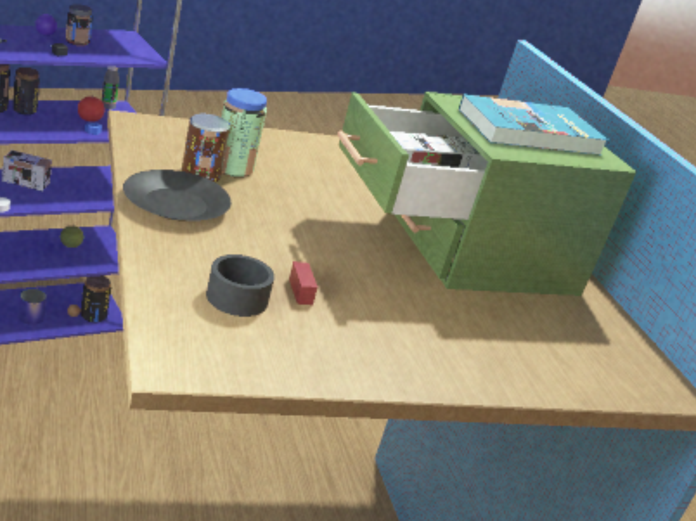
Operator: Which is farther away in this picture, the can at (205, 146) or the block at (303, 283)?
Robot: The can.
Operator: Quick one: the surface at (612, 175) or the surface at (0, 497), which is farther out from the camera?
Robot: The surface at (0, 497).
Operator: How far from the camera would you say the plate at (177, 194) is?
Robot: 1.55m.
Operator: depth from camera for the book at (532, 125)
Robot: 1.48m.
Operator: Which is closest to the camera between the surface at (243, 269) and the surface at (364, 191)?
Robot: The surface at (243, 269).
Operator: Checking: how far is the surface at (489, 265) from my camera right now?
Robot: 1.49m.
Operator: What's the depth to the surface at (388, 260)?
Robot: 1.53m.
